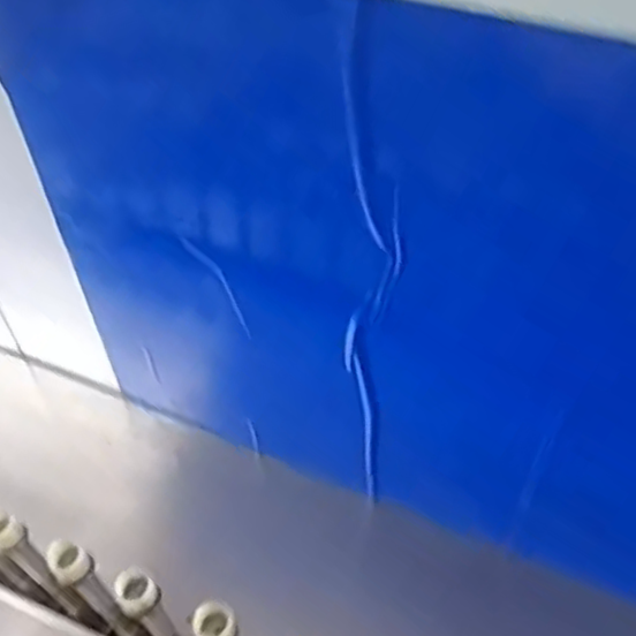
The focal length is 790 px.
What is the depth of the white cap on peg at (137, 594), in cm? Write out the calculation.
Edges: (119, 573), (151, 611)
True span ≈ 3.0 cm
Span in the image = sqrt((151 - 119)^2 + (611 - 573)^2) = 50 px
Distance = focal length * true span / span in the image = 790 * 3.0 / 50 = 47.4 cm
